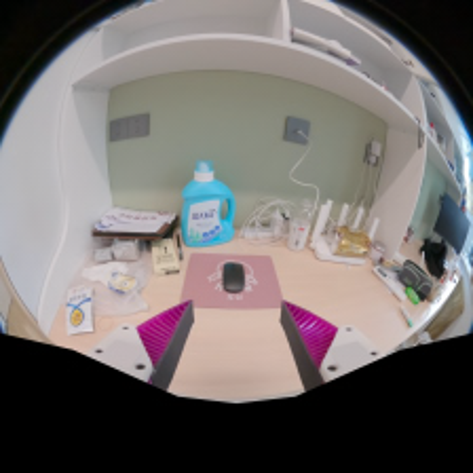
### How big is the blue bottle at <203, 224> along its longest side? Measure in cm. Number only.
27.2

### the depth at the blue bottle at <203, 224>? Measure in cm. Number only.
57.1

